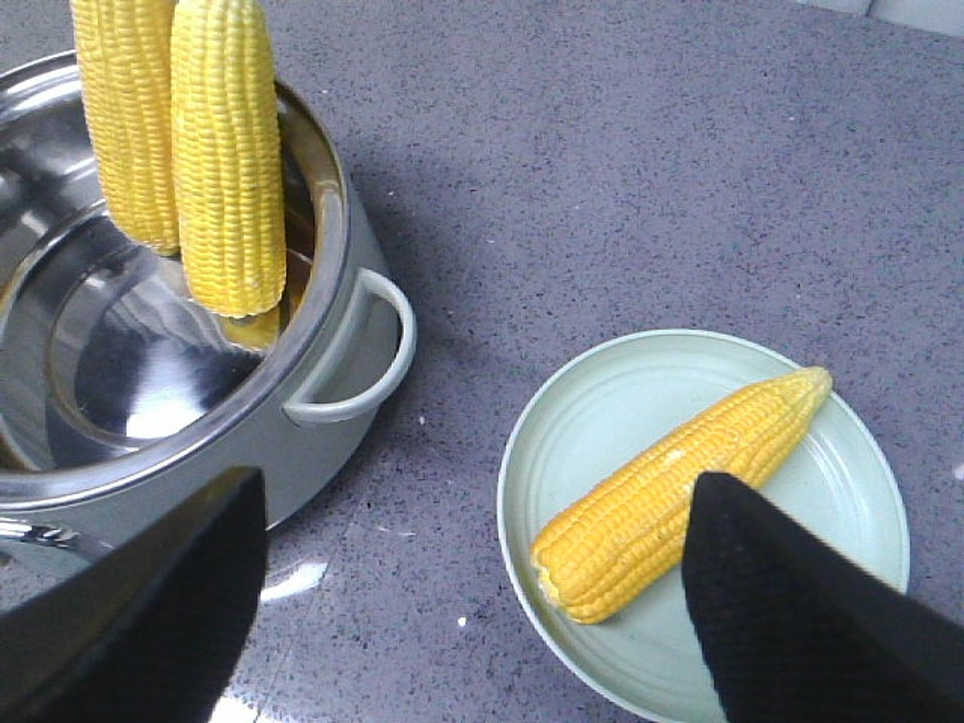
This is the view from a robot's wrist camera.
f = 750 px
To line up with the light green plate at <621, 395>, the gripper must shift right.
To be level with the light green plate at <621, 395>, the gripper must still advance 0.27 metres.
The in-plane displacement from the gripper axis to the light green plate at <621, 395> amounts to 0.08 metres to the right and 0.11 metres down.
